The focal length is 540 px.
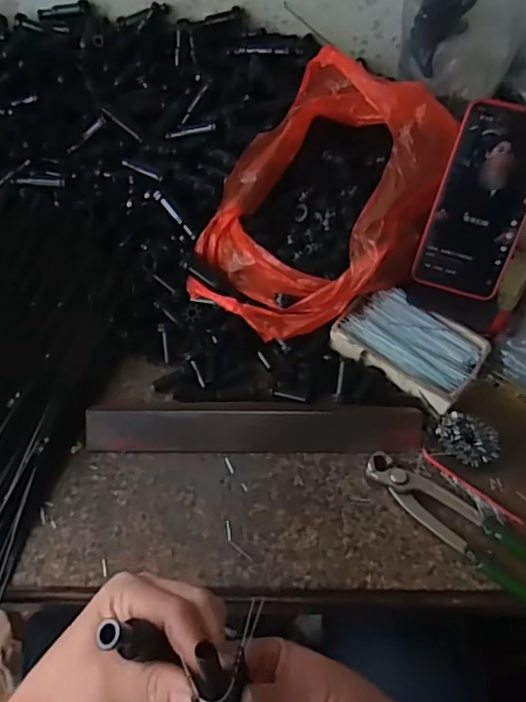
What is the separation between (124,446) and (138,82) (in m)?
0.45

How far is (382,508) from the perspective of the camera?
45.2 cm

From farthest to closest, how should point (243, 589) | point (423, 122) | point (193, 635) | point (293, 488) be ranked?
point (423, 122) > point (293, 488) > point (243, 589) > point (193, 635)

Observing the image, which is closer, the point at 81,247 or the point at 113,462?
the point at 113,462

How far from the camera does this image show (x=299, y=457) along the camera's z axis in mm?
475

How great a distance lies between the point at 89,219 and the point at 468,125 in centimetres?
37.5

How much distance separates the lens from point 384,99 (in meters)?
0.50

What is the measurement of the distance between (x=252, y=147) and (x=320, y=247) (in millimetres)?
131

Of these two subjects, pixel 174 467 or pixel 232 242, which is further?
pixel 232 242

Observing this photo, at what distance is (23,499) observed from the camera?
1.399 feet

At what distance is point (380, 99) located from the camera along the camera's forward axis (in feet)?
1.64

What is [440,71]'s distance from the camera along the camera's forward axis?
2.034ft

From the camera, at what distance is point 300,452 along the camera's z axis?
475mm

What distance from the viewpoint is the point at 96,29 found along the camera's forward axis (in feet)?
2.16

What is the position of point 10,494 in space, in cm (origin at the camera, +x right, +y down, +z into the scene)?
(-20.0, 11.3, 42.4)

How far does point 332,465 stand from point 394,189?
255mm

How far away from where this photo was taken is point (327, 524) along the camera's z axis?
1.441 ft

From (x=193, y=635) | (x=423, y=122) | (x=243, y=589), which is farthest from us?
(x=423, y=122)

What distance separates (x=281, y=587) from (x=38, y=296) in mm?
332

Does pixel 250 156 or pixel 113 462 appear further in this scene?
pixel 250 156

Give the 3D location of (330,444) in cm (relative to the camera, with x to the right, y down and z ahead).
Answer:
(5.8, 8.0, 47.8)

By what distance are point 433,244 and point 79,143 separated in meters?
0.43

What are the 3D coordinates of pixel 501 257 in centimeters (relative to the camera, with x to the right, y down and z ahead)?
(21.1, -8.4, 48.9)
